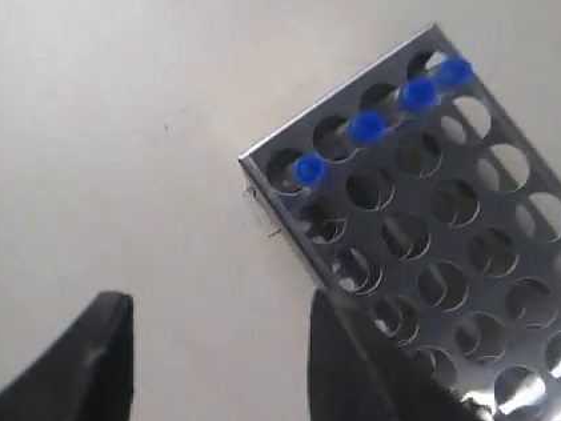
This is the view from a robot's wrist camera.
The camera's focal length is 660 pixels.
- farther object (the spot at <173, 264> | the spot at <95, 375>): the spot at <173, 264>
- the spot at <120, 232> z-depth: 37.5 cm
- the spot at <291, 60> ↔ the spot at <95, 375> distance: 31.3 cm
